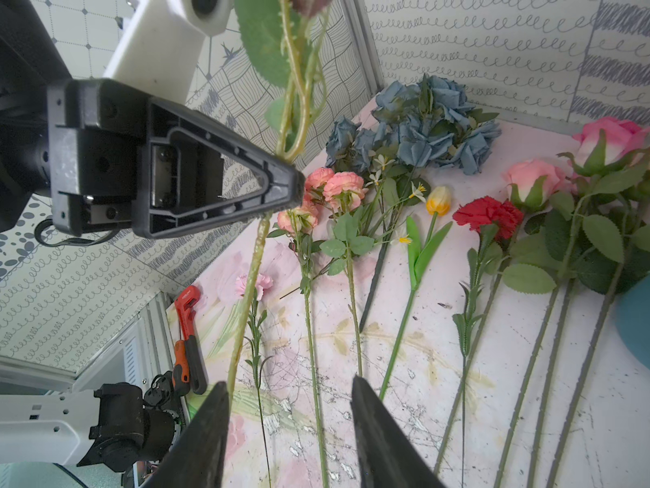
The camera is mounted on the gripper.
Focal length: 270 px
### After rotating the frame by 180°, which direction from the pink flower seen at 343,192, right or left, would you look to find the salmon-pink rose seen at 535,178?
left

### If you packed items into a bag while scanning the picture left to right, would the salmon-pink rose seen at 535,178 go in after the pink flower seen at 343,192?
yes

### On a round trip from its current spot to the red carnation and back, does the gripper's outbound leg head left in the camera view?
no

### Which half of the photo should I crop off to keep the red carnation, left or right?
left

